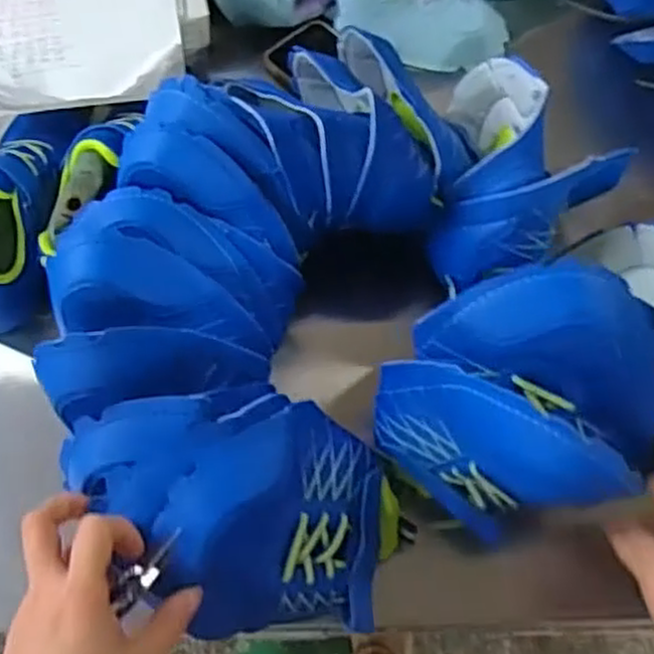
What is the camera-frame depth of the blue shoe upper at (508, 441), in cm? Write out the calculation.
Edges: (382, 366), (619, 499)
Real size parallel to the image plane ≈ 16.7 cm
Size in pixels = √((619 − 382)² + (499 − 366)²) = 272 px
Focal length ≈ 740 px
Distance from the camera = focal length × real size ÷ size in pixels = 740 × 16.7 ÷ 272 = 45.4 cm
